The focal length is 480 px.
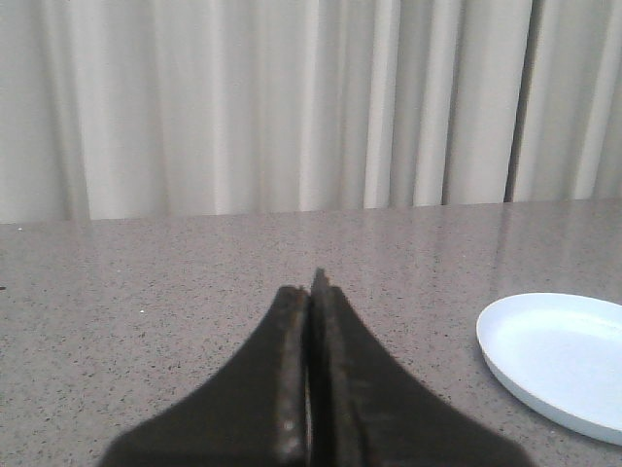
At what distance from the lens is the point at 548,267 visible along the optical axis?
576 mm

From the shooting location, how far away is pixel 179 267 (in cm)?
56.5

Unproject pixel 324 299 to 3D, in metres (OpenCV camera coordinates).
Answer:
(0.003, 0.020, 0.109)

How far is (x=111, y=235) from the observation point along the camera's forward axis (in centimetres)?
65.6

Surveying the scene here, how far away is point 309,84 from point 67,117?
35.0cm

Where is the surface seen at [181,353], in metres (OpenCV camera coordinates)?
(-0.110, 0.119, 0.404)

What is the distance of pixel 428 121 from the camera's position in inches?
30.21

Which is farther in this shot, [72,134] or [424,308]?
[72,134]

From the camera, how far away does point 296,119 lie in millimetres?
735

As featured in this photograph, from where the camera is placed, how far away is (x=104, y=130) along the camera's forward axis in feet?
2.225

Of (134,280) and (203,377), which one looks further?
(134,280)

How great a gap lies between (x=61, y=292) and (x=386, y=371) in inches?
19.96

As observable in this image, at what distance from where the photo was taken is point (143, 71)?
68.1 centimetres

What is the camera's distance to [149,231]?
2.209ft

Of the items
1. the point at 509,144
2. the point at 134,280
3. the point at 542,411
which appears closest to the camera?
the point at 542,411

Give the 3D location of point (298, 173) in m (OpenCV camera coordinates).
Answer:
(-0.021, -0.061, 0.762)

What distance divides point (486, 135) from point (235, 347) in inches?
22.55

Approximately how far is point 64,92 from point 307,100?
1.127ft

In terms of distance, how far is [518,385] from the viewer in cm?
34.3

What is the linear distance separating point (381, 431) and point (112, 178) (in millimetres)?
708

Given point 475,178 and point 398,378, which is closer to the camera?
point 398,378

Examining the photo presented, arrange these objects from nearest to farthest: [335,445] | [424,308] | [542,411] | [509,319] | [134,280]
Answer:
[335,445] → [542,411] → [509,319] → [424,308] → [134,280]

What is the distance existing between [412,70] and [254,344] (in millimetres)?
726
